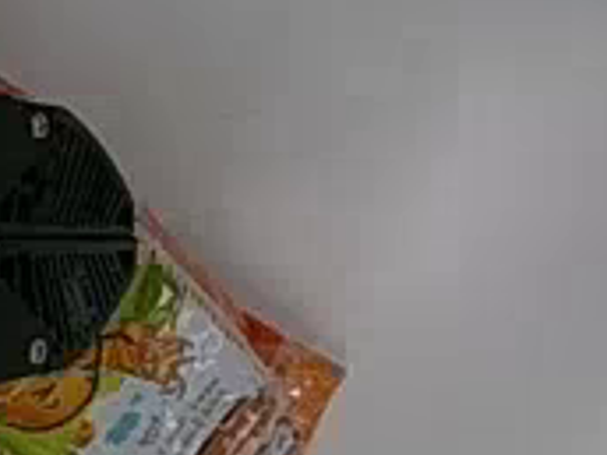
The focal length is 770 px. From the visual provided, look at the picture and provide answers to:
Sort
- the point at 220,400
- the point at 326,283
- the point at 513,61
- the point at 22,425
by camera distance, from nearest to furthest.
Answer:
1. the point at 22,425
2. the point at 220,400
3. the point at 326,283
4. the point at 513,61

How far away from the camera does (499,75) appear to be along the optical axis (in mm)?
363

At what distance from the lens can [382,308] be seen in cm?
34.0

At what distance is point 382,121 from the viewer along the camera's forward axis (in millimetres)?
329

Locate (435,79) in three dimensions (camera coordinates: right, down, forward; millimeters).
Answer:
(60, -67, 343)

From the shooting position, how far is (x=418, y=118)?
339 mm

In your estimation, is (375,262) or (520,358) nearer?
(375,262)

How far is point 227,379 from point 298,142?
0.099 metres

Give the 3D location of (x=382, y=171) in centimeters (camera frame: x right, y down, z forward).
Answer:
(3.5, -2.5, 33.2)

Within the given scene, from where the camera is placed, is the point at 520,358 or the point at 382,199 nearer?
the point at 382,199

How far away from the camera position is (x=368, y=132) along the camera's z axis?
0.326 m

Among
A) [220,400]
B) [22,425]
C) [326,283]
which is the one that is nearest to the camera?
[22,425]

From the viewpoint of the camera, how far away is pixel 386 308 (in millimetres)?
342

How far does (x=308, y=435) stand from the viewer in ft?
0.989

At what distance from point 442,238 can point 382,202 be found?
40 mm

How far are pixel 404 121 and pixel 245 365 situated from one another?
0.433 feet

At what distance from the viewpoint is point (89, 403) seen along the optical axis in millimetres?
238

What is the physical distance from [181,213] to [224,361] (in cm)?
5.8

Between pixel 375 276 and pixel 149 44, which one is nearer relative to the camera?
pixel 149 44

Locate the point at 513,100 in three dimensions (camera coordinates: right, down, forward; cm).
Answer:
(10.4, -6.3, 37.0)

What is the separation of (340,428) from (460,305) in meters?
0.084

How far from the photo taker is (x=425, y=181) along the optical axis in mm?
346
